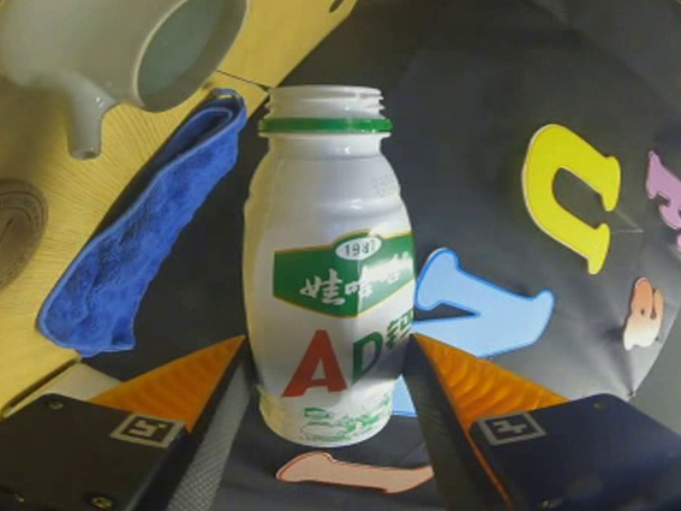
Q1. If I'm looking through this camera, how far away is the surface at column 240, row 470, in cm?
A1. 46.3 cm

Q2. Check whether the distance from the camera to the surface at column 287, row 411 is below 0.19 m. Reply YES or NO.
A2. YES

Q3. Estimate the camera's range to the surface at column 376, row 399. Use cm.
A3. 13.4 cm

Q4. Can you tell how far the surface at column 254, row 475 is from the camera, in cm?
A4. 46.8 cm

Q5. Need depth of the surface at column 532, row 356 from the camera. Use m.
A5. 0.611 m

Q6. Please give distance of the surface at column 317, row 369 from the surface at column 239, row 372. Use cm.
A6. 2.9 cm

